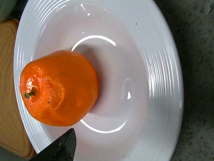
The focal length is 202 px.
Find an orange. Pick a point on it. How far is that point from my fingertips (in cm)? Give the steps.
Where the fingertips would meet: at (153, 133), depth ≈ 10.0 cm
Orange: at (59, 88), depth ≈ 16.9 cm
Ahead = object depth - fingertip depth = 16.9 - 10.0 = 6.9 cm
Right of the fingertips ≈ -7.4 cm
Down from the fingertips ≈ -2.2 cm
Straight-line distance = sqrt(ahead^2 + right^2 + down^2) = sqrt(6.9^2 + (-7.4)^2 + (-2.2)^2) = 10.4 cm
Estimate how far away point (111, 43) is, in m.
0.195
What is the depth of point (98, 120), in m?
0.215
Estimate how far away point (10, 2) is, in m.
0.262
